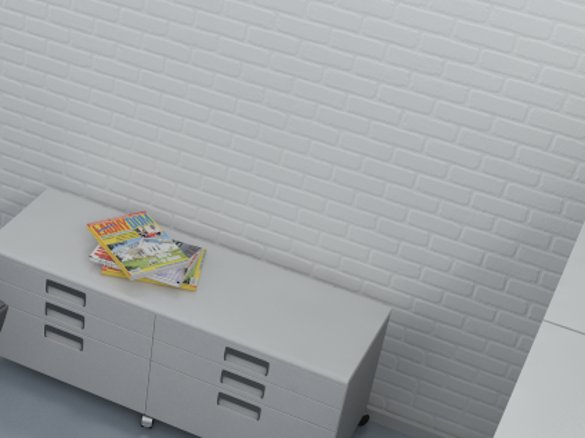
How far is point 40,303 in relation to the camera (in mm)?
3815

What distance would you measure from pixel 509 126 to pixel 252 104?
30.1 inches

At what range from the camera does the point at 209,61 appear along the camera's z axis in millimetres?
3730

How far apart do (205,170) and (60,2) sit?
691 mm

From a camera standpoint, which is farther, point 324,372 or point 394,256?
point 394,256

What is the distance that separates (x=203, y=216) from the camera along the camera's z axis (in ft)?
13.1

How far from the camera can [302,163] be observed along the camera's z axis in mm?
3777

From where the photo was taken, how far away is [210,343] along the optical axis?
363 centimetres

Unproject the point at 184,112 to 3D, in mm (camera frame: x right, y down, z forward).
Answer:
(-337, -331, 3846)

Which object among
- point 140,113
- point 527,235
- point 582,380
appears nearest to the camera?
point 582,380

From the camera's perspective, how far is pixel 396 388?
4.05 metres

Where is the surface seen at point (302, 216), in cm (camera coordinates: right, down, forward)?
(3, -1, 386)

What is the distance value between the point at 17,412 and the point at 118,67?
1.15 metres

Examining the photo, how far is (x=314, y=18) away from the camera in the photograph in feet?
11.6

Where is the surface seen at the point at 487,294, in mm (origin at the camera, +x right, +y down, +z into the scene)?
(580, 231, 3754)

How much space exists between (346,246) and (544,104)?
775 mm

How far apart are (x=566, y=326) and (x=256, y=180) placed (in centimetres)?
138

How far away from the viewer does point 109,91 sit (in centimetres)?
392

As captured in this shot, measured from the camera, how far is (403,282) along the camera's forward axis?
3.84 meters

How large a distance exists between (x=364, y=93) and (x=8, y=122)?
50.3 inches

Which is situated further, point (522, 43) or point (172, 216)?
point (172, 216)

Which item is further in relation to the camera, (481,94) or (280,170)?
(280,170)

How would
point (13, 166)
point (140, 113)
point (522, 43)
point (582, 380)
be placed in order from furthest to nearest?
point (13, 166), point (140, 113), point (522, 43), point (582, 380)
